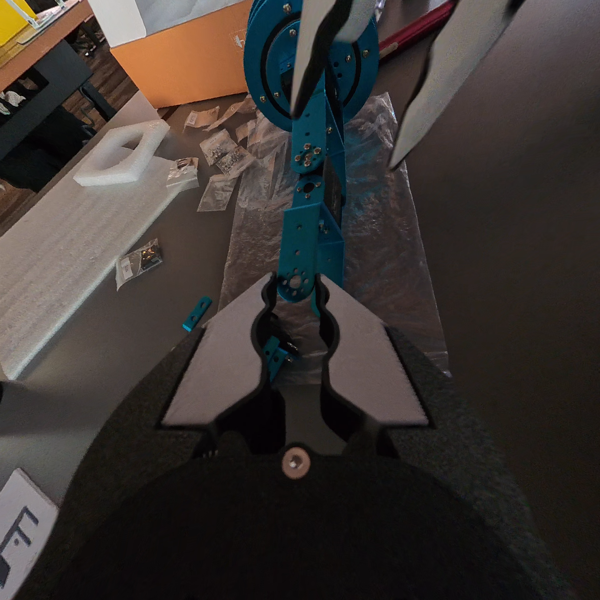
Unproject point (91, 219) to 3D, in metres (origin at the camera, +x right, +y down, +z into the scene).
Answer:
(-0.289, -0.111, 0.349)

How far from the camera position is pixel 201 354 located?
0.08 m

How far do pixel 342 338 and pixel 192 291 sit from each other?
19.9 centimetres

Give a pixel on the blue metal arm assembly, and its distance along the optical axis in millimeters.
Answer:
[300, 240], 153 millimeters

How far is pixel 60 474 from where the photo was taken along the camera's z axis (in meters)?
0.20

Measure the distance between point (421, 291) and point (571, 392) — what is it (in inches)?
3.72

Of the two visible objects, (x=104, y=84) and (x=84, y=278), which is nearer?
(x=84, y=278)

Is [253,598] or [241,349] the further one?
[241,349]

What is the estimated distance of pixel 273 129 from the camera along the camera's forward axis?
0.31 meters

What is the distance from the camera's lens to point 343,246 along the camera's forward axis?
0.630ft

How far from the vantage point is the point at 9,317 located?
1.008ft

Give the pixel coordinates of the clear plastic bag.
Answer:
(383,247)

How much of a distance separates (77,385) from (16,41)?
4.338ft

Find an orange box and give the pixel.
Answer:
(181, 64)

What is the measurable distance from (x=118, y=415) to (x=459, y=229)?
229mm

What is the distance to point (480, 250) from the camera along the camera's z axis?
0.18 meters

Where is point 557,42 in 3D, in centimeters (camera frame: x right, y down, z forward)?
(24.8, -24.8, 24.2)

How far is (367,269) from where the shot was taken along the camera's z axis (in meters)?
0.20

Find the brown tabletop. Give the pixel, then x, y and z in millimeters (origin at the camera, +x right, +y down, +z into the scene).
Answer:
(519, 260), at (151, -27, 173)

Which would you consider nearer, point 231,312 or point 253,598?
point 253,598

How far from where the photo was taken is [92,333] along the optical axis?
26.2 centimetres
